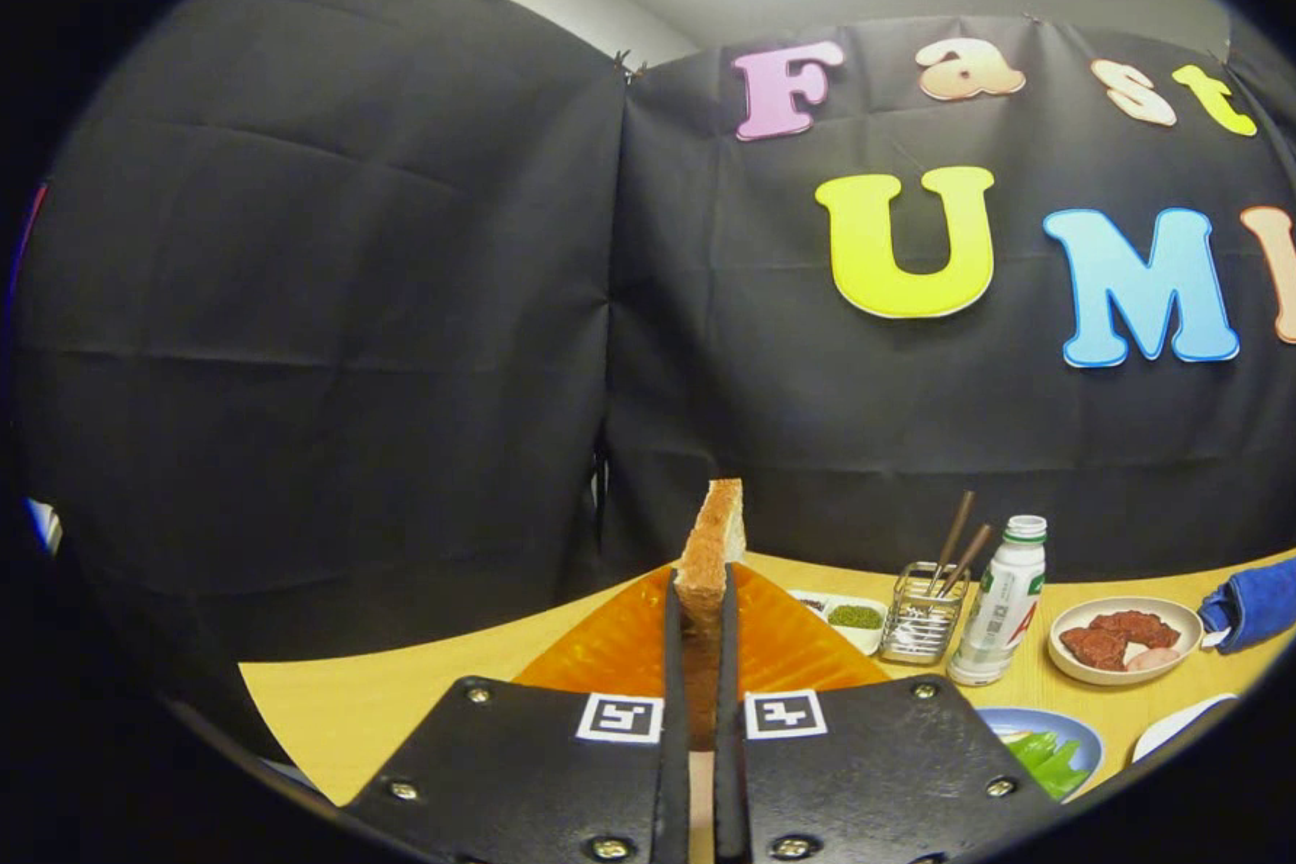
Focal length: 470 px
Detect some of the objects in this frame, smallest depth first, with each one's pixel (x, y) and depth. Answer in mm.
1. white bottle: [1007, 597]; 282 mm
2. metal wire basket: [920, 626]; 370 mm
3. yellow letter U: [866, 272]; 723 mm

